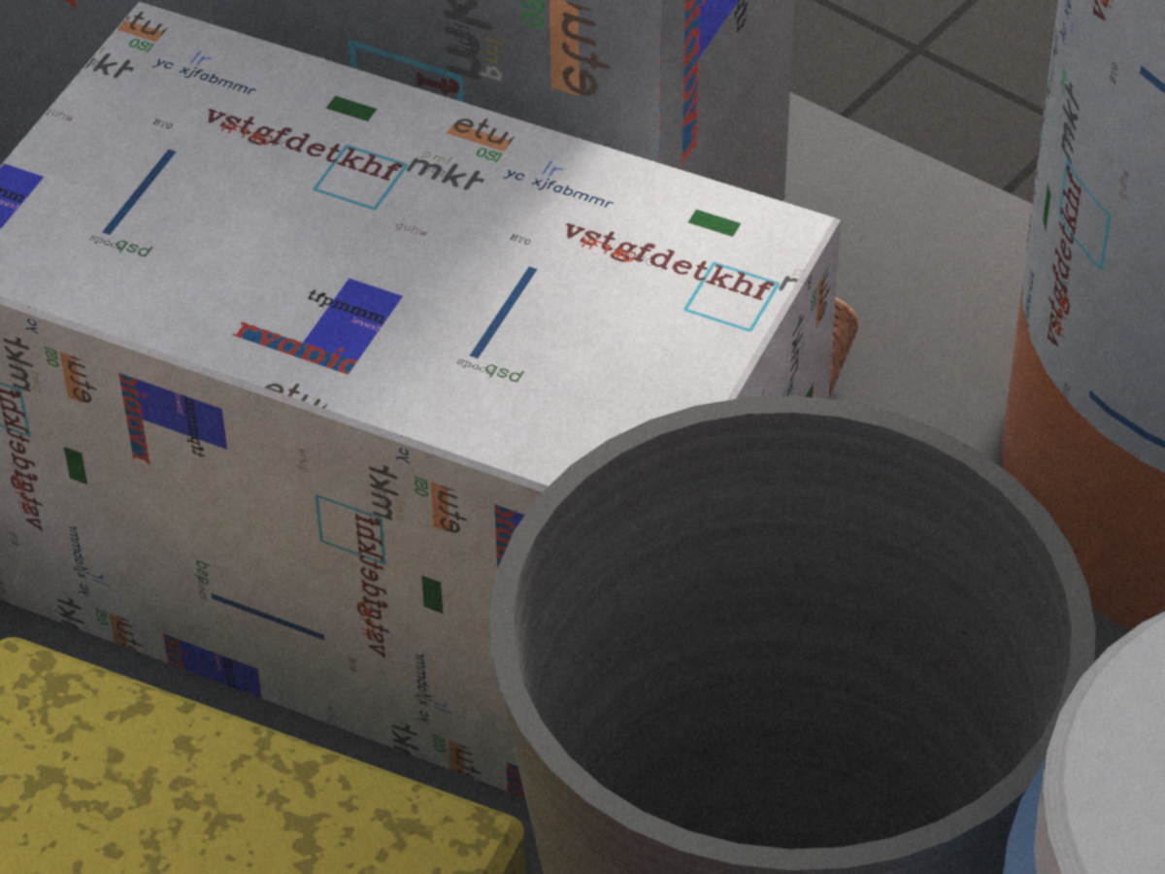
### Which sits further from the lens, point column 850, row 597 or point column 1104, row 635?
point column 1104, row 635

### Please tell me the depth of the box located at column 346, row 363 as seen from the camera. Report lengths in cm.
roughly 47.0 cm

### Compute the norm of the vector from the box located at column 346, row 363 to point column 666, row 416. Report lengths in cm.
roughly 6.0 cm

### Give me the depth of point column 702, row 845. Report lengths in cm.
roughly 38.5 cm

### Point column 666, row 416 — depth? Report lengths in cm.
roughly 43.1 cm

